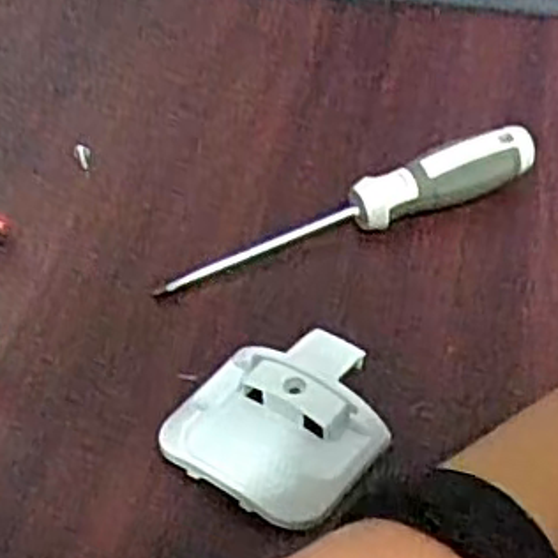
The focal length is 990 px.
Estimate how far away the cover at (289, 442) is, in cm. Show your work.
Edge pixels: (354, 344), (222, 494)
Actual size ≈ 7.5 cm
Apparent size = sqrt((354 - 222)^2 + (494 - 344)^2) = 200 px
Depth = focal length * actual size / apparent size = 990 * 7.5 / 200 = 37.1 cm
